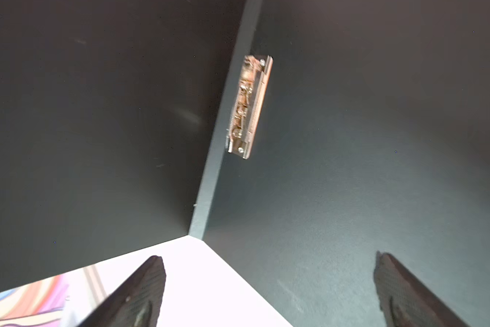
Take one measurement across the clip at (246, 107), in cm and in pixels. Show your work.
True span ≈ 9.9 cm
Opposite edges: (236, 153), (259, 56)
Span in pixels = √((259 − 236)² + (153 − 56)²) = 100 px
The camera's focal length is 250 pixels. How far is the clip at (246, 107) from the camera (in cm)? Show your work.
Distance from the camera = focal length × true span / span in pixels = 250 × 9.9 / 100 = 24.8 cm
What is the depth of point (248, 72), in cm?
26.5
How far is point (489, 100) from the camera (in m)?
0.141
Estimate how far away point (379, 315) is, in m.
0.162
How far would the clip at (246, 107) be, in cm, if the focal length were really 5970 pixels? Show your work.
Distance from the camera = focal length × true span / span in pixels = 5970 × 9.9 / 100 = 591.0 cm
